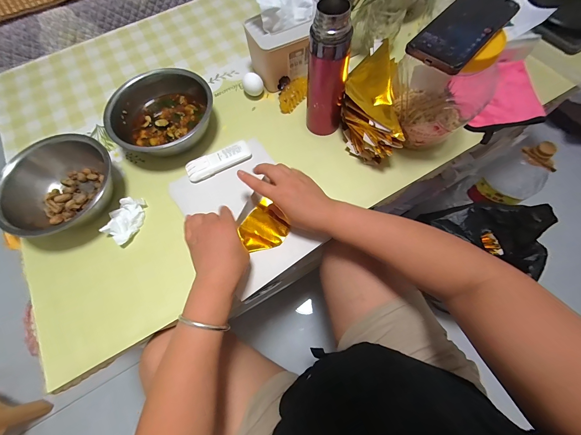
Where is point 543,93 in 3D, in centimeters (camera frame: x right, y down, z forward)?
(60.1, -29.6, 62.2)

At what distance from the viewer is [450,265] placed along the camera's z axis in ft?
1.038

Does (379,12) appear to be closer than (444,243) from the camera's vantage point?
No

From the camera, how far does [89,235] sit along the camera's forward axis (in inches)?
20.31

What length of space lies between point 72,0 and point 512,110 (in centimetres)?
137.6

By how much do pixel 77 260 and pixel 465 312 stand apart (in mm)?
618

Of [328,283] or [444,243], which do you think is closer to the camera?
[444,243]

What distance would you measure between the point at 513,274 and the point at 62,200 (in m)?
0.718

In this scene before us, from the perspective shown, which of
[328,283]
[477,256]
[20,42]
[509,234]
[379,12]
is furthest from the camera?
[20,42]

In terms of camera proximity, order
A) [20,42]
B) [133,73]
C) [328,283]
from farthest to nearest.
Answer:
1. [20,42]
2. [133,73]
3. [328,283]

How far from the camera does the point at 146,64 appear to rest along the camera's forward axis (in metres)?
0.643

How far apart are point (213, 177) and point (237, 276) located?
23.3 cm

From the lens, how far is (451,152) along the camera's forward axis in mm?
508

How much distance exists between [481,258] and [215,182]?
1.417ft

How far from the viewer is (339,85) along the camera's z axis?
1.456ft

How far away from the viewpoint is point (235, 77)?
2.010 feet

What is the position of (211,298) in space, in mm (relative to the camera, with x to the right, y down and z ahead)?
(-98, 101, 326)

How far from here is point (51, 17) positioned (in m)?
0.917

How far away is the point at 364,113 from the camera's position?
1.454 ft

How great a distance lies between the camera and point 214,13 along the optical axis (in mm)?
703

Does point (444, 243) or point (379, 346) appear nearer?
point (444, 243)

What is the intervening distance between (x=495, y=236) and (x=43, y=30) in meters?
1.647

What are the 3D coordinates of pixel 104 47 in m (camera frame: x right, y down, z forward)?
(-0.477, -0.438, 0.671)
